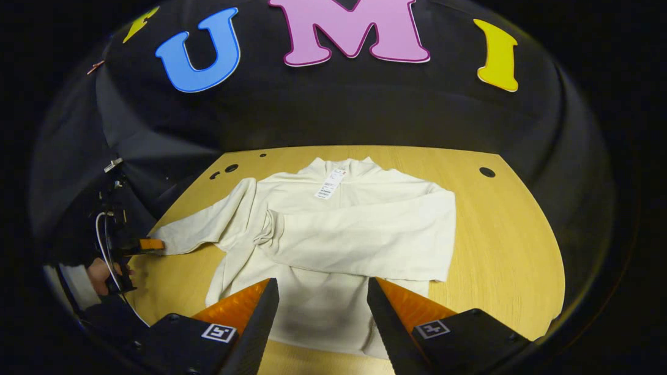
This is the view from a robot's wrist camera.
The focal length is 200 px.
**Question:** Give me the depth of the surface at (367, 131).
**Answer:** 59.7 cm.

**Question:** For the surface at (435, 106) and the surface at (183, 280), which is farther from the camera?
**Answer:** The surface at (435, 106).

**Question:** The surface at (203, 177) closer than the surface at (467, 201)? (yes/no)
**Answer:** No.

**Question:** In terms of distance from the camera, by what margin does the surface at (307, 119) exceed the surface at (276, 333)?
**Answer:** 38.3 cm.

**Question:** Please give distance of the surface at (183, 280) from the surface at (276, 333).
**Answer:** 24.2 cm.

